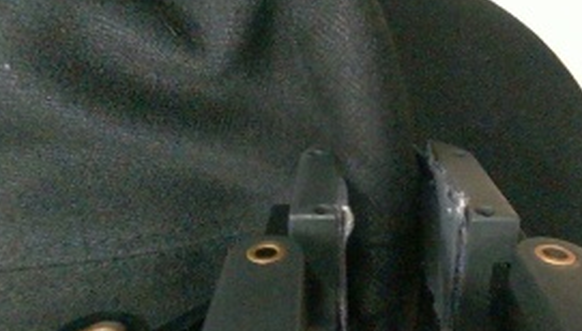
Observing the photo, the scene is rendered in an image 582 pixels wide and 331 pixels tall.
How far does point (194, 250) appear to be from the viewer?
5.49 inches

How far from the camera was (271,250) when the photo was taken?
3.07 inches

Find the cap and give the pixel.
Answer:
(95, 65)

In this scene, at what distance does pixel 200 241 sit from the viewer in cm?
13.9

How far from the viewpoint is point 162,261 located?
0.458ft
